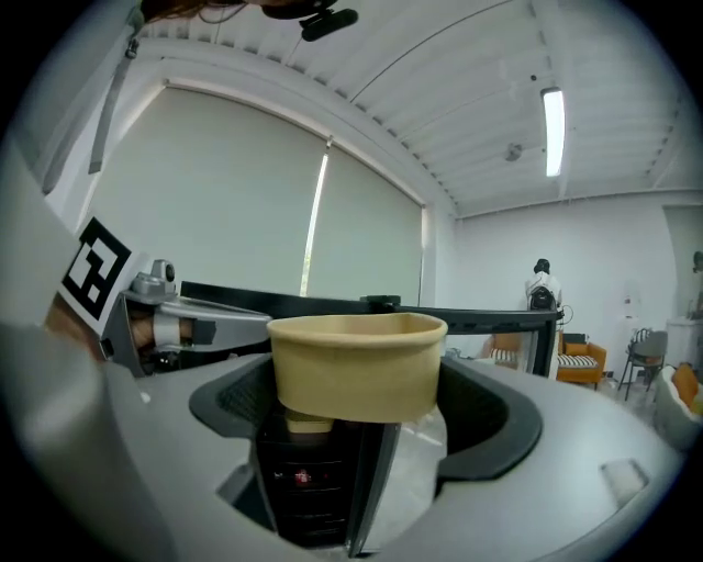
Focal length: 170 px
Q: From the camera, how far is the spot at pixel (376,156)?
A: 167 cm
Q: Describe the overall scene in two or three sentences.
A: A gripper holds a round, pale tan bowl in a bright room with white walls and a white ribbed ceiling. Large windows covered by pale blinds fill the left side, with a black-and-white square marker below them. Chairs and an orange armchair with a striped cushion stand in the background on the right.
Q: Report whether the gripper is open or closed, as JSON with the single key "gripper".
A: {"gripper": "closed"}
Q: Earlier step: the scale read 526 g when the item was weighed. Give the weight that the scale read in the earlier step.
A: The scale read 526 g.
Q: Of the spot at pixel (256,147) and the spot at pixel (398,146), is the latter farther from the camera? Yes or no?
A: yes
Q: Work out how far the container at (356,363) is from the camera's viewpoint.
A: 6 cm
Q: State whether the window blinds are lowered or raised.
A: The window blinds are lowered.
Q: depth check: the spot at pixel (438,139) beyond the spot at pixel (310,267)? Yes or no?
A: yes
